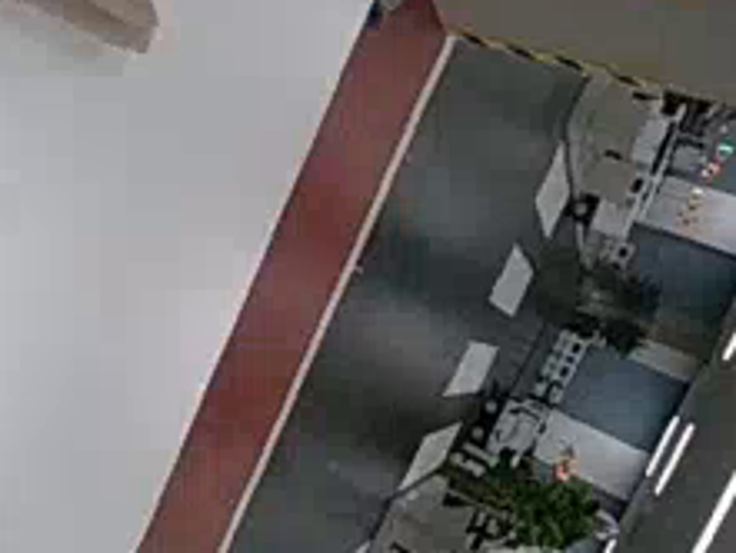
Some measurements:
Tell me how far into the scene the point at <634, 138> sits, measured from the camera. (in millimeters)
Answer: approx. 7190 millimeters
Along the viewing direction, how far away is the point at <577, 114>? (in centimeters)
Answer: approx. 682.9 centimeters
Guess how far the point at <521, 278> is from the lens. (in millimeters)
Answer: approx. 7795 millimeters
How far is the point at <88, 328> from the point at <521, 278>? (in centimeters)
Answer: approx. 763.0 centimeters
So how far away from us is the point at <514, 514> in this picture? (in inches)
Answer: approx. 339.7 inches
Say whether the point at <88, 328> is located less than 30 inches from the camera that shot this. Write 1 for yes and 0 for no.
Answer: 1
